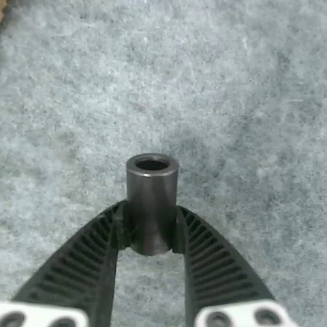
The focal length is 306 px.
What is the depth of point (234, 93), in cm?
15.0
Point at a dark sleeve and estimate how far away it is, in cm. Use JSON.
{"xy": [150, 194], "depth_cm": 11.2}
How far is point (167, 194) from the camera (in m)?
0.114
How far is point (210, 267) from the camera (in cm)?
9.5
